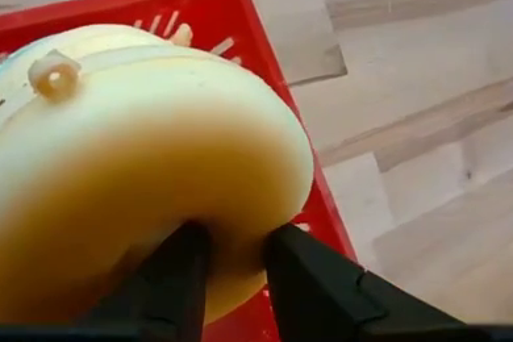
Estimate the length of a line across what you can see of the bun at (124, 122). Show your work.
Actual size ≈ 5.2 cm
Edges: (123, 269), (125, 25)
Apparent size = √((125 − 123)² + (269 − 25)²) = 244 px
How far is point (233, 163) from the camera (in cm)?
8.3
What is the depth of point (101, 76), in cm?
7.5
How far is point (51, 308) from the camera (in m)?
0.081
